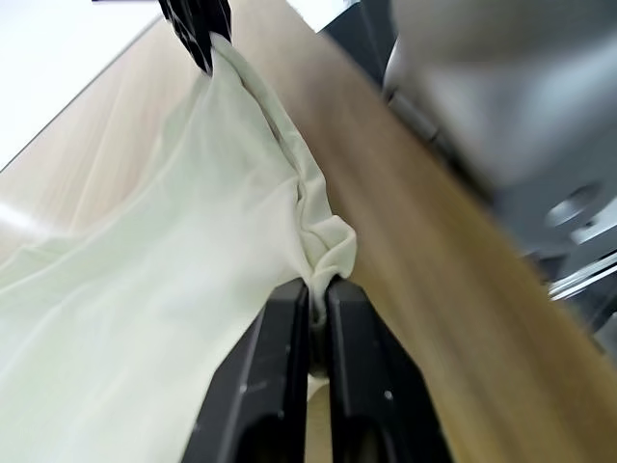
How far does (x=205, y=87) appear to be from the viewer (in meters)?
0.231

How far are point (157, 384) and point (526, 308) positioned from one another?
6.63 inches

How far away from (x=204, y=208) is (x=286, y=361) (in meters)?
0.143

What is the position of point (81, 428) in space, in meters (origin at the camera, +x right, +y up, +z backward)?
(-0.123, -0.095, -0.154)

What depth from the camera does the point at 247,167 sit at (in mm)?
168

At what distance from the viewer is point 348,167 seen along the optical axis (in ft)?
0.579

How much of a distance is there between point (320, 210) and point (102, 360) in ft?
0.511

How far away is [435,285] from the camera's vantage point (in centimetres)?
12.6

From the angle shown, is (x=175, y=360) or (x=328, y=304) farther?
(x=175, y=360)

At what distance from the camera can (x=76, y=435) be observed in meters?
0.153

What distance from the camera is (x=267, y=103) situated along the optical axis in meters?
0.166

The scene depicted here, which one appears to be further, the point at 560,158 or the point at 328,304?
the point at 560,158

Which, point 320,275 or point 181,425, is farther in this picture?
point 181,425

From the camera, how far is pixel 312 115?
217 mm

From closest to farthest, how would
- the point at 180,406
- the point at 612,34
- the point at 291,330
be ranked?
the point at 291,330 < the point at 612,34 < the point at 180,406

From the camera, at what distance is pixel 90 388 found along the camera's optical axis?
164 millimetres

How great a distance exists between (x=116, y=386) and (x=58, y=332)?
0.243ft

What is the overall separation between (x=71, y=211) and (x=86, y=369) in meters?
0.232

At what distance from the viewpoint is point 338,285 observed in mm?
82

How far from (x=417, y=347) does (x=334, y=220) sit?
0.062 meters

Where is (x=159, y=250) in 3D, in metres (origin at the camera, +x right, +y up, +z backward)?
(-0.098, 0.000, -0.187)

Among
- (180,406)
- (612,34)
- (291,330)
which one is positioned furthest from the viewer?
(180,406)

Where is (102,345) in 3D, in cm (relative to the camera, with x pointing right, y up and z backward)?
(-12.5, -5.7, -17.4)
